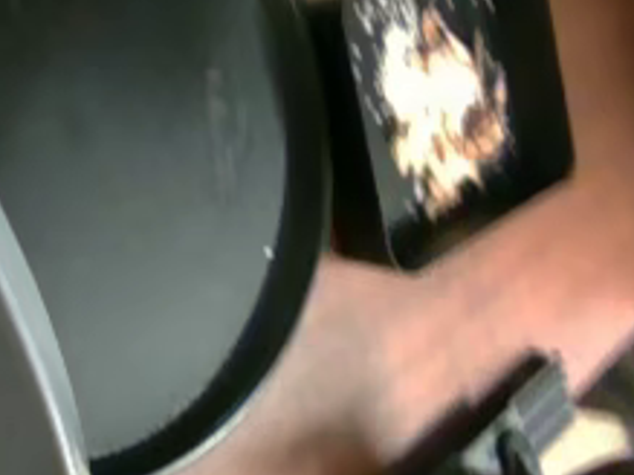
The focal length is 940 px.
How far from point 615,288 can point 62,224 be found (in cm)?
64.8

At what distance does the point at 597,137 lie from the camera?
37.09 inches

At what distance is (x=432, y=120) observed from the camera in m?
0.712

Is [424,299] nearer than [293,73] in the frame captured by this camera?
No

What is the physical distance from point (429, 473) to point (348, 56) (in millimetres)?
305

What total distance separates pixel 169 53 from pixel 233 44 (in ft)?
0.174

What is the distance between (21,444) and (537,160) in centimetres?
73.6

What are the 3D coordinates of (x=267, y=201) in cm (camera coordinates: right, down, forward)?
(-3.1, -2.2, 57.5)

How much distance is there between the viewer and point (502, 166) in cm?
78.8

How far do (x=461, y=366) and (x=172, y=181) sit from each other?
1.055 feet

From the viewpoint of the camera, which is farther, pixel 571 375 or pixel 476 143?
pixel 571 375

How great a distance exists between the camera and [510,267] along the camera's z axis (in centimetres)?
80.9

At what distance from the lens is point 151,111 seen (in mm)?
502

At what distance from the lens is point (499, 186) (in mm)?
785

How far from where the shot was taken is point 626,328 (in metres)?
0.977

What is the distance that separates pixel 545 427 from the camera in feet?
2.597

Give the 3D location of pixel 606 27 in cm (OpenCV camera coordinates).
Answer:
(26.5, -19.9, 96.7)

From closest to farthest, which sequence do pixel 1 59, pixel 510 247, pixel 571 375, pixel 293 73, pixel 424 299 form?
1. pixel 1 59
2. pixel 293 73
3. pixel 424 299
4. pixel 510 247
5. pixel 571 375

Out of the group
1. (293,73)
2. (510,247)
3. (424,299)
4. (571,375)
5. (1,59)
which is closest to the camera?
(1,59)

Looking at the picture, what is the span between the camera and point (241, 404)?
52.5 cm

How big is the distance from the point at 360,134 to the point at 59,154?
201 mm

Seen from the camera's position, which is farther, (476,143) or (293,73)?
(476,143)

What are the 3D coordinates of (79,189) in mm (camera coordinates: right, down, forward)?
(-119, -24, 462)
